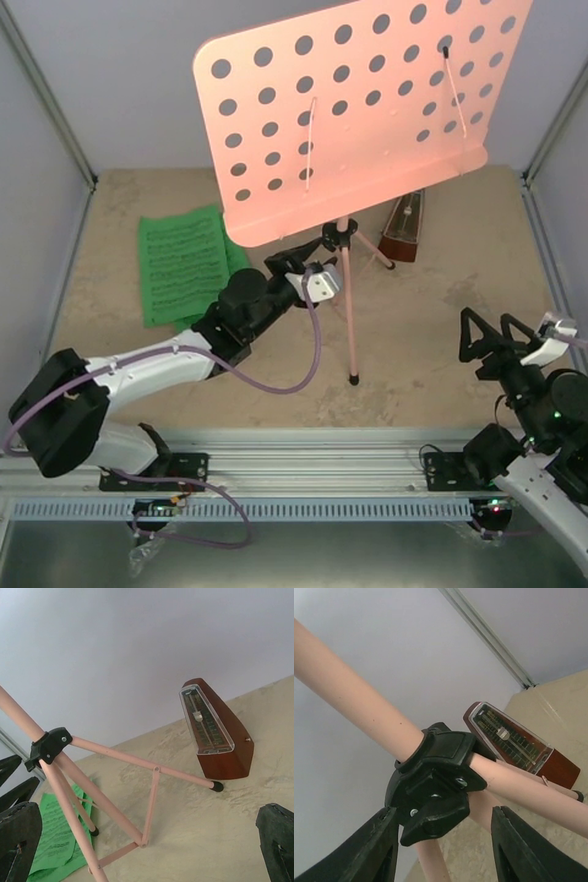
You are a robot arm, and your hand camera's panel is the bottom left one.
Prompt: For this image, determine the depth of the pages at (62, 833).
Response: Maybe 63.3 centimetres.

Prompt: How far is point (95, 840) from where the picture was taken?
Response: It's roughly 55.1 centimetres from the lens.

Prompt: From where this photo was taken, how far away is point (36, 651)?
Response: It's 71.8 centimetres away.

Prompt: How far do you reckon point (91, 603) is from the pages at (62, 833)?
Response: Approximately 60.4 centimetres.

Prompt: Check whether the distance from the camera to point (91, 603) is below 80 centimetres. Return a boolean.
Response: true

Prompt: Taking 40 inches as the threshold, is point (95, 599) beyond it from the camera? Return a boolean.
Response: false

